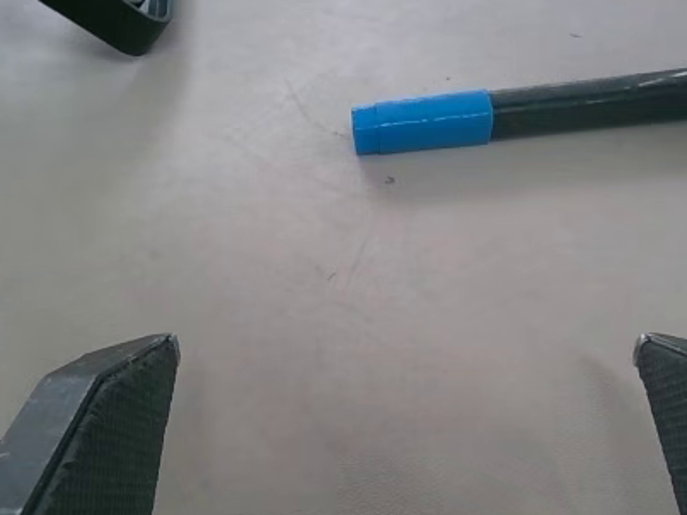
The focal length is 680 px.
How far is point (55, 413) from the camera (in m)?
0.070
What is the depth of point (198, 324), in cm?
13.5
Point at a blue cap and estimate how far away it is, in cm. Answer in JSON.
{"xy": [421, 123], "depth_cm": 15.5}
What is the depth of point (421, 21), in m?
0.189
